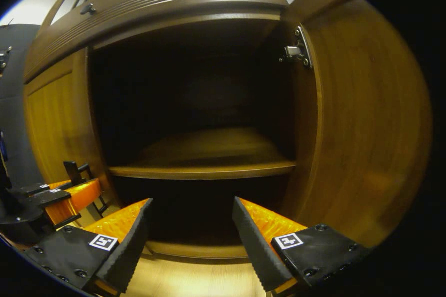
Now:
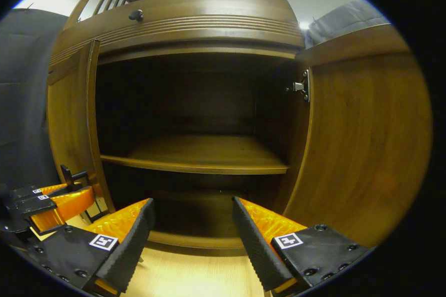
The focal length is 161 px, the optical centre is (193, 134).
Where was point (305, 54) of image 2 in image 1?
[291, 10]
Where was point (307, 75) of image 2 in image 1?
[301, 32]
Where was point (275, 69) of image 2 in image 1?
[265, 43]
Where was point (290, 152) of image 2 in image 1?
[296, 142]
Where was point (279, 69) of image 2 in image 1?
[268, 41]
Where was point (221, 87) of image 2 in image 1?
[211, 75]
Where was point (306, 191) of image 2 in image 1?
[323, 197]
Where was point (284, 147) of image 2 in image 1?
[289, 137]
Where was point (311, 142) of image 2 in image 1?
[324, 126]
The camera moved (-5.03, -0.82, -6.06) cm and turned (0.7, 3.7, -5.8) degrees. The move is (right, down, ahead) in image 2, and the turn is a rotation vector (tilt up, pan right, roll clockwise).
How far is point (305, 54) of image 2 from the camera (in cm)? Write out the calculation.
Same point in image 1: (291, 10)
Lens distortion: too large to triangulate
Depth: about 17.0 cm
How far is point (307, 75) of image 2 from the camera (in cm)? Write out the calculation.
Same point in image 1: (301, 32)
Lens distortion: too large to triangulate
Depth: about 17.2 cm
